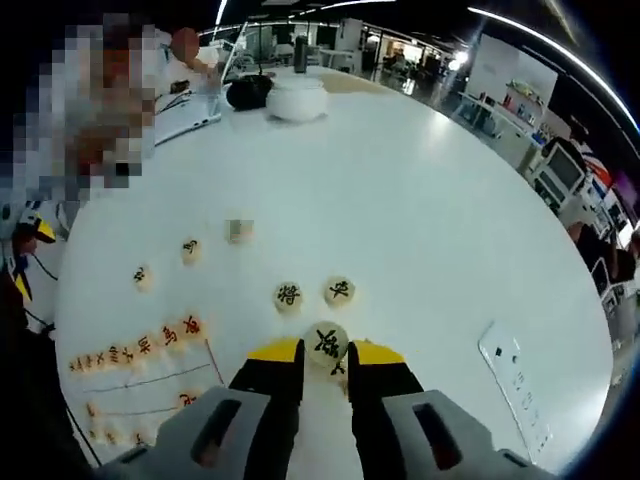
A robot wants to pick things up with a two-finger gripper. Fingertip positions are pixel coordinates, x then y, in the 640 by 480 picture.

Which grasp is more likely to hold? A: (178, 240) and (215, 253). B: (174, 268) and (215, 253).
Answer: A

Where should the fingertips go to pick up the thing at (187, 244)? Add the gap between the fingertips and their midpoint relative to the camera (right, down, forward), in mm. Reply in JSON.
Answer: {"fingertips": [[178, 263], [208, 238]], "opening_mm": 44, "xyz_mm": [-143, 10, 196]}

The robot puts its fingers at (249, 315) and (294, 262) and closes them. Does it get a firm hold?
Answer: No

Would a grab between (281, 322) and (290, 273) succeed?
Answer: Yes

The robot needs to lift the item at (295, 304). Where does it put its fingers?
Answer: [[263, 303], [313, 292]]

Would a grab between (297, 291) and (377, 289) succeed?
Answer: No

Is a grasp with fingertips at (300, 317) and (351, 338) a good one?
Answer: No

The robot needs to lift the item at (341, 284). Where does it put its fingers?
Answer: [[314, 284], [363, 301]]

